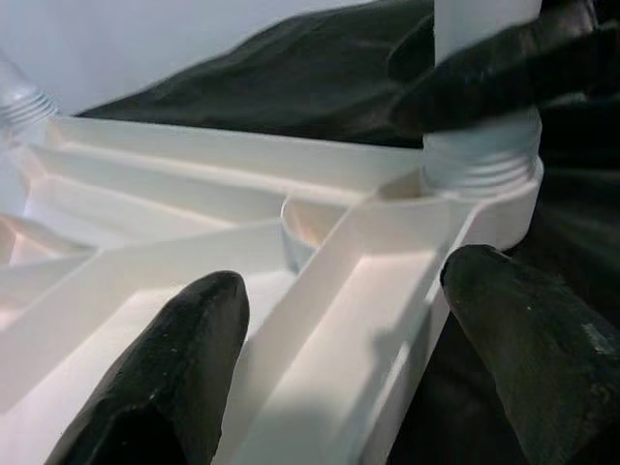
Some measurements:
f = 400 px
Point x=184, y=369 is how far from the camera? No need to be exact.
6 centimeters.

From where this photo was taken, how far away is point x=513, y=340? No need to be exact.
7 centimeters.

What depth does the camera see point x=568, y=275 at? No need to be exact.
15 centimeters.

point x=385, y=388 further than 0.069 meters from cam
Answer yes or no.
Yes.

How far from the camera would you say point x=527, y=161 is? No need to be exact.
15 centimeters.

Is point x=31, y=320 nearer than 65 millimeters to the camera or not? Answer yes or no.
No.

